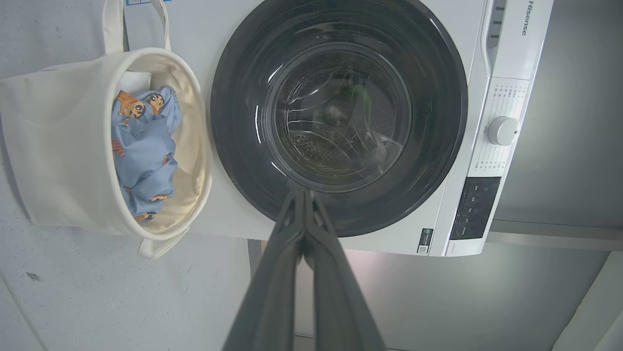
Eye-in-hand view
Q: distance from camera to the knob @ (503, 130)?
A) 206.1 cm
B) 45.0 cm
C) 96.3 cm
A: B
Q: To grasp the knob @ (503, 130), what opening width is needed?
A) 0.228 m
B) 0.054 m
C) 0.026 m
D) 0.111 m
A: B
